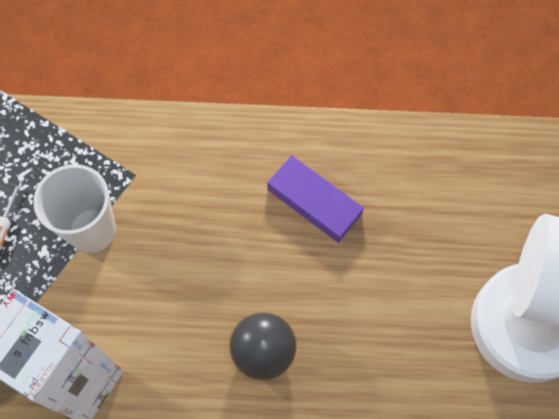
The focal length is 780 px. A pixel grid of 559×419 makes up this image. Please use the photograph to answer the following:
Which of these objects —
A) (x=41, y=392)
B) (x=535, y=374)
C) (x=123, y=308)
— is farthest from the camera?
(x=123, y=308)

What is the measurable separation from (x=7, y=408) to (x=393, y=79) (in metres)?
1.410

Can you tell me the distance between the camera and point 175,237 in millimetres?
852

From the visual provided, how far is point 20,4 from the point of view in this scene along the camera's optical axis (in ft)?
6.717

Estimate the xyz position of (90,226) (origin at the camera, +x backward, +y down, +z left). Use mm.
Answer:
(-756, 16, 183)

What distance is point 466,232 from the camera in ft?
2.803

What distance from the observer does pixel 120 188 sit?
34.34 inches

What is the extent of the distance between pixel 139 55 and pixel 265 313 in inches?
53.66

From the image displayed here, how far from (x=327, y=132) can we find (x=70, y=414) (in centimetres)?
41.3

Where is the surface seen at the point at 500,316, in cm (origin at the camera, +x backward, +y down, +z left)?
(-78.5, 10.8, -22.2)

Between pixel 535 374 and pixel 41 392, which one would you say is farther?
pixel 535 374

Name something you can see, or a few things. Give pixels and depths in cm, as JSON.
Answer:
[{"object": "cup", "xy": [76, 207], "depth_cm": 84.3}, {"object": "block", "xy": [314, 198], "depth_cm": 84.4}]

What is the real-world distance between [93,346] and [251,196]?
27.1 centimetres

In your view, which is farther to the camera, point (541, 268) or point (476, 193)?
point (476, 193)

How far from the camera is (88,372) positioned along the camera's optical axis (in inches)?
27.37

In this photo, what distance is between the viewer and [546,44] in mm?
2005

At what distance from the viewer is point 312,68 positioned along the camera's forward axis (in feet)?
6.494

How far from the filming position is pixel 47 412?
785mm
